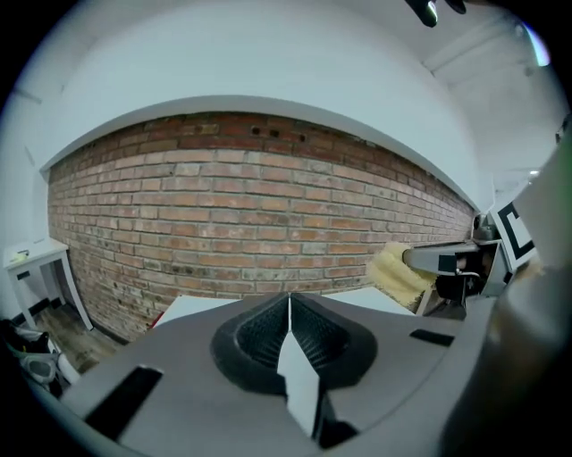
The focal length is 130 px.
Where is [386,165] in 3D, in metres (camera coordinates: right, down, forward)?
(0.532, -0.330, 0.593)

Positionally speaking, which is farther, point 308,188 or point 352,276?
point 352,276

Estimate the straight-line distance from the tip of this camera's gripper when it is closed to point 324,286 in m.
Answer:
0.561

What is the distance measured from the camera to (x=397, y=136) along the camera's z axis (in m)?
0.429

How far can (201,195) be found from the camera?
1.490 ft

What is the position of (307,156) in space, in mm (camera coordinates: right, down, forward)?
(80, -288, 512)

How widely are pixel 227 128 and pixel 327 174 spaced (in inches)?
17.80

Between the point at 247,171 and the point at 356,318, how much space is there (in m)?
0.525

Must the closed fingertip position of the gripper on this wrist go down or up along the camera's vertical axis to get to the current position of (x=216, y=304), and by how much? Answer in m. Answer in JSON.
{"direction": "down", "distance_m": 0.198}

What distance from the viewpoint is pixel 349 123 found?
41.8 centimetres

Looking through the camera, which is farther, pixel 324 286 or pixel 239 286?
pixel 324 286

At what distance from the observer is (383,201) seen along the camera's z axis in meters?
0.611

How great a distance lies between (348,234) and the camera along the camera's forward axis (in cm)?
58.6

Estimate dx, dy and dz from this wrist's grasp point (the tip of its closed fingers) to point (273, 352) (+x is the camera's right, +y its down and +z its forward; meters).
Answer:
(-0.019, 0.040, -0.031)

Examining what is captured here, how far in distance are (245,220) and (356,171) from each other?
536 mm

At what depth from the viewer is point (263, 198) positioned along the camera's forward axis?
50.0 centimetres

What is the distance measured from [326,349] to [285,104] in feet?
1.871

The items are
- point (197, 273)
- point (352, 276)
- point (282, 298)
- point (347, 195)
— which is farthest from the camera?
point (352, 276)

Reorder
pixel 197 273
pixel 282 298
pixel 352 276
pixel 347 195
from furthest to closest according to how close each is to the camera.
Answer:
pixel 352 276, pixel 347 195, pixel 197 273, pixel 282 298

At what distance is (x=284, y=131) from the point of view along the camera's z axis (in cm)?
48.2

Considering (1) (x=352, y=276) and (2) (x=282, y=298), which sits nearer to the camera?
(2) (x=282, y=298)

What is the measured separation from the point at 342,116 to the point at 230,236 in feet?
2.005

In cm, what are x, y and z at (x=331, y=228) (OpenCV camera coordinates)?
(18.8, 0.6, 56.6)

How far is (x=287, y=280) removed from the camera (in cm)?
55.4

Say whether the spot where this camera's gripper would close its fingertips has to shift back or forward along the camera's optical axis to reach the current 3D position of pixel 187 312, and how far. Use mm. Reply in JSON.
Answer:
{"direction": "forward", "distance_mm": 191}

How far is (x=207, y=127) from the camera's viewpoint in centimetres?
42.1

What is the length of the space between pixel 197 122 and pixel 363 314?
71.8 centimetres
